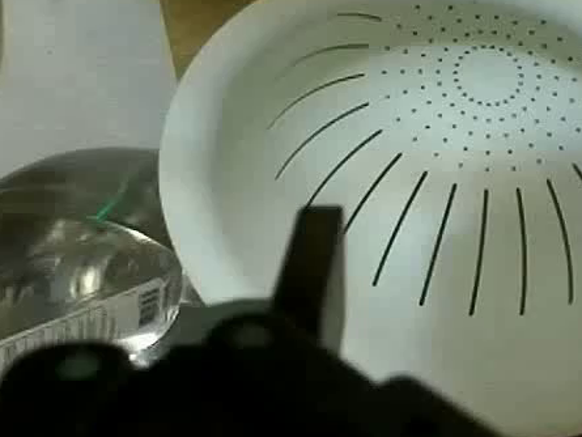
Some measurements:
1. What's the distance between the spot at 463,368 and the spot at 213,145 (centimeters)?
19.1cm
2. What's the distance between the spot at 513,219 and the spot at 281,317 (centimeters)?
45.9cm
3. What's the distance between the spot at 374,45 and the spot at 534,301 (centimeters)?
17.0cm
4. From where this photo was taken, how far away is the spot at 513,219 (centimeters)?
56.0cm
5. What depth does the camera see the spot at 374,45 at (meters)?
0.530m
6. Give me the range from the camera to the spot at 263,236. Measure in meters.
0.491m
